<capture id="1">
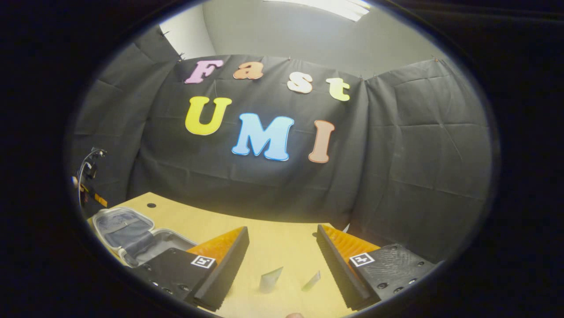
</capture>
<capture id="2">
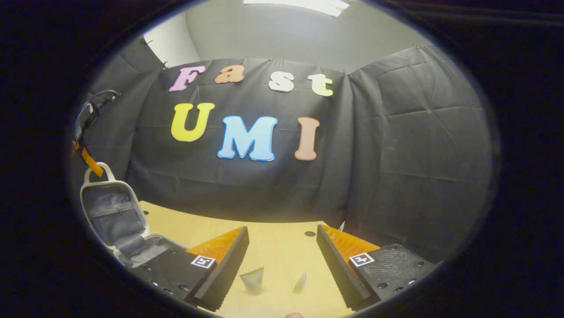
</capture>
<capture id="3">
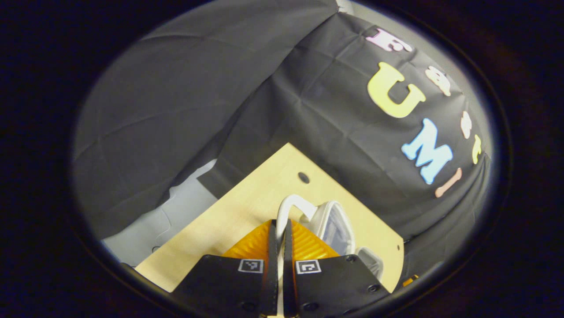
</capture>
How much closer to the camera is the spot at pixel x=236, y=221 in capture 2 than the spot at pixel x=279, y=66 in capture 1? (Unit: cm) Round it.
23
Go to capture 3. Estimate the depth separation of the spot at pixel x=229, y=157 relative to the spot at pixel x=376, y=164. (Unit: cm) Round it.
54
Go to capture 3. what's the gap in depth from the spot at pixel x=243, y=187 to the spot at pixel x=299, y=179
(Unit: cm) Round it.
18
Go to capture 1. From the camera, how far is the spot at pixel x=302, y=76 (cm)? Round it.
89
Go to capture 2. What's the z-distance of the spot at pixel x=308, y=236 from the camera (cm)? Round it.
58
